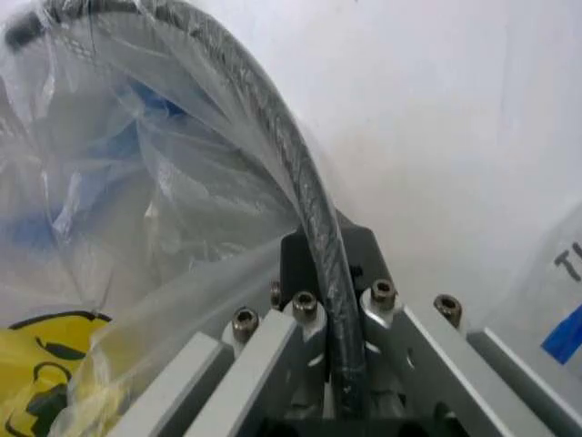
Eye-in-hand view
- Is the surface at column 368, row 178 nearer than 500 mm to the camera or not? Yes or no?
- Yes.
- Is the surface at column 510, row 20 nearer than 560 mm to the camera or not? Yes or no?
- Yes.
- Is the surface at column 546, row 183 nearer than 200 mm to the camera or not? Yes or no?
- No.
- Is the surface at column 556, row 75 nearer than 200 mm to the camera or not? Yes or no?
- No.
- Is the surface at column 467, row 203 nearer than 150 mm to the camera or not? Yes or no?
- No.
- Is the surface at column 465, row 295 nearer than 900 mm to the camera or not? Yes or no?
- Yes.
